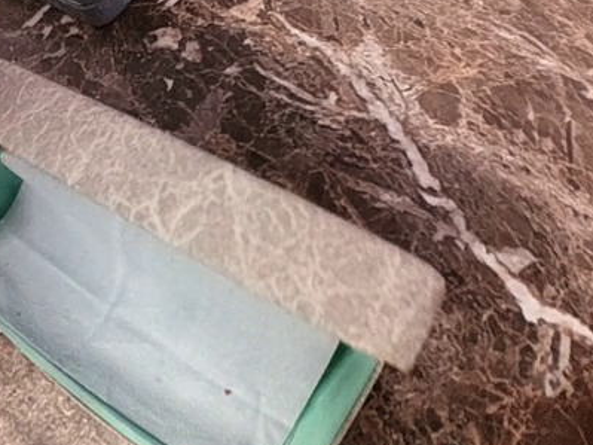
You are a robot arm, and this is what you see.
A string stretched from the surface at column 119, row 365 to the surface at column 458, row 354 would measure 0.110 m.
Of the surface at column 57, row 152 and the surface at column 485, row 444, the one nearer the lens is the surface at column 57, row 152.
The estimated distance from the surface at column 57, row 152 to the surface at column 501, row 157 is 0.140 m.
